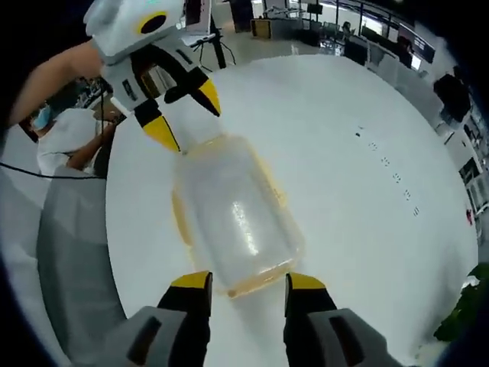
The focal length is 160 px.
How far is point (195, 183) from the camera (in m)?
0.267
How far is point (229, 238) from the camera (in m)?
0.223
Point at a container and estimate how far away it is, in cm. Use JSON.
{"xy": [232, 218], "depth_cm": 23.5}
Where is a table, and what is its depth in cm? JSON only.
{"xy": [359, 198], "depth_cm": 22.0}
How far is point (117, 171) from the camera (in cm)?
31.8
